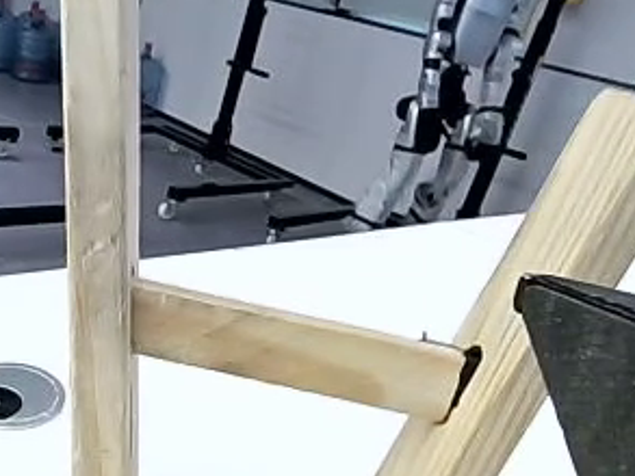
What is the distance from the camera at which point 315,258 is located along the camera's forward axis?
661mm

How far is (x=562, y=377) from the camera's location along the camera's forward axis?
0.092 m

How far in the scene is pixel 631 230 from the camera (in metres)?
0.170

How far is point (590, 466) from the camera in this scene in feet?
0.281

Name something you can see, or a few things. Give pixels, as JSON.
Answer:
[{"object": "bench", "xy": [258, 459]}]

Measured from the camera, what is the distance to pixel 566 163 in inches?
7.11

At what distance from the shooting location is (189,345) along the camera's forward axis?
18.8 centimetres

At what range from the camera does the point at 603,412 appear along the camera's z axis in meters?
0.083
